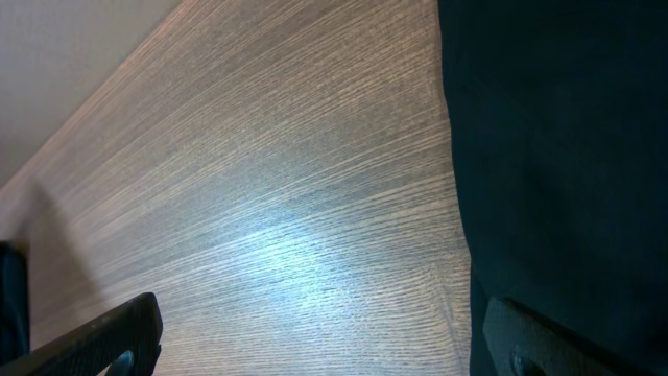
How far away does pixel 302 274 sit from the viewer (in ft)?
0.73

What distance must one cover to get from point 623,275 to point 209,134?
27.4cm

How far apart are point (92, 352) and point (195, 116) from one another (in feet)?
0.83

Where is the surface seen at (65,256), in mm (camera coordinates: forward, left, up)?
(419, 332, -87)

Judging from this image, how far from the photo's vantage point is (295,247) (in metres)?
0.23

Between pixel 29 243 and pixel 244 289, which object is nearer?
pixel 244 289

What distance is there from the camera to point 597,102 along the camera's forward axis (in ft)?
0.46

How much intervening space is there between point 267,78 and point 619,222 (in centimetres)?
22.0

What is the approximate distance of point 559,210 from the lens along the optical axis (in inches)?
5.60

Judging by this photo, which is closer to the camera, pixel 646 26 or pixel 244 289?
pixel 646 26

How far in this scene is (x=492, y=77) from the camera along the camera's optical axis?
0.16 meters

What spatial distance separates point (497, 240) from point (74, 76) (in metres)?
0.45

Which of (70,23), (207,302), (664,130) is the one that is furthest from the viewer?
(70,23)

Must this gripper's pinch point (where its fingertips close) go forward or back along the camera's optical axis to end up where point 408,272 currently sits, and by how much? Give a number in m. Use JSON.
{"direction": "forward", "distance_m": 0.090}

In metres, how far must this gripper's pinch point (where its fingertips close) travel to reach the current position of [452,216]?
0.10

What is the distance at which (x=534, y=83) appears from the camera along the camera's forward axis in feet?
0.50

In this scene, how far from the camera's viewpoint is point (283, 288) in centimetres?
23.0

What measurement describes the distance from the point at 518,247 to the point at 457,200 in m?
0.04

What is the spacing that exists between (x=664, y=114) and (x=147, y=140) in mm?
368

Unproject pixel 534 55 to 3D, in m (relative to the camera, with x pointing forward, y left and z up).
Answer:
(0.152, -0.092, 0.059)

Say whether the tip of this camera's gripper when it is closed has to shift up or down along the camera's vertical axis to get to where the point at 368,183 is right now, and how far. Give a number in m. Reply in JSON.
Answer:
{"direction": "up", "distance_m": 0.037}

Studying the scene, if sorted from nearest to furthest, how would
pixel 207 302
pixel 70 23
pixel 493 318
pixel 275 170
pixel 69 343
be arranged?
pixel 69 343
pixel 493 318
pixel 275 170
pixel 207 302
pixel 70 23

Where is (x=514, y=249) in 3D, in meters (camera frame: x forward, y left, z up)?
(0.148, -0.081, -0.027)

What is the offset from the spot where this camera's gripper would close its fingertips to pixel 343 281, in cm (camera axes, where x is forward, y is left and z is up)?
(11.1, -0.8, -2.3)

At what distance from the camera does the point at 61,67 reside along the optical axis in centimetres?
35.5

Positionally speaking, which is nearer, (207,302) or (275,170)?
(275,170)

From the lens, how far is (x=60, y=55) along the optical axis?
339 millimetres
